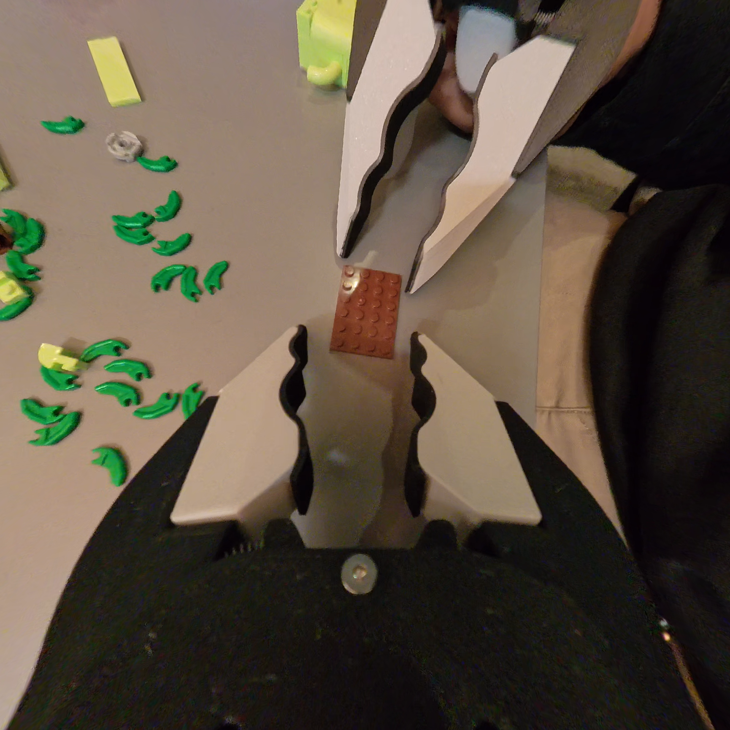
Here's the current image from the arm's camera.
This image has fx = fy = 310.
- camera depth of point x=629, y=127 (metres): 0.19
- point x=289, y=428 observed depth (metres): 0.08
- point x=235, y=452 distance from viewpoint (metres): 0.08
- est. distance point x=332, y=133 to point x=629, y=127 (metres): 0.18
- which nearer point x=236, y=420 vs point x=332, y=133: point x=236, y=420
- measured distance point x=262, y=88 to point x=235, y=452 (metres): 0.23
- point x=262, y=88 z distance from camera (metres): 0.19
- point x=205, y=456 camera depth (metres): 0.07
